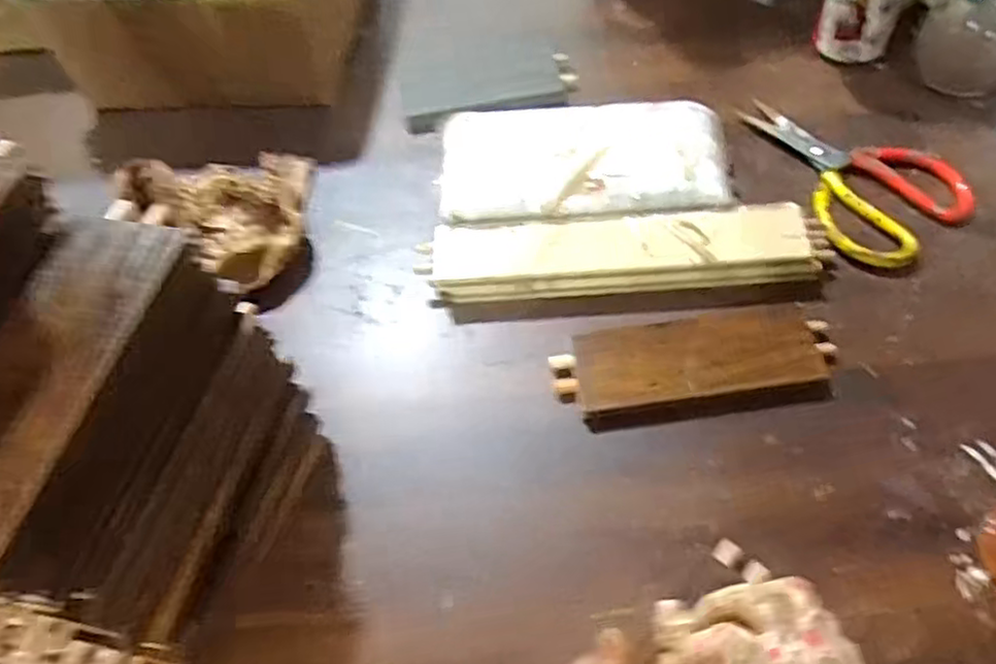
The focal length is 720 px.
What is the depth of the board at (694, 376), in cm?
52.3
